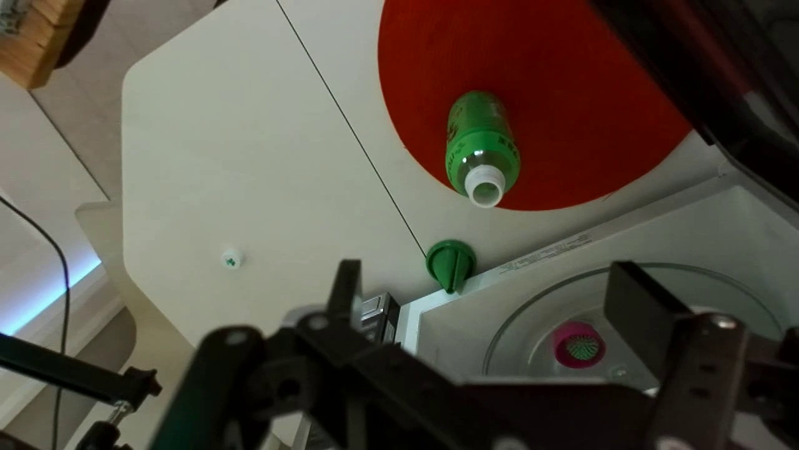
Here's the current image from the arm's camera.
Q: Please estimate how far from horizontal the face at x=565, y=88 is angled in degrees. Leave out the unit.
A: 0
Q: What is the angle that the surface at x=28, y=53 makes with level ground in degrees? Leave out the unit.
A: 3
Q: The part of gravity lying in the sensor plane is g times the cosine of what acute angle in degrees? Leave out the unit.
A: 60
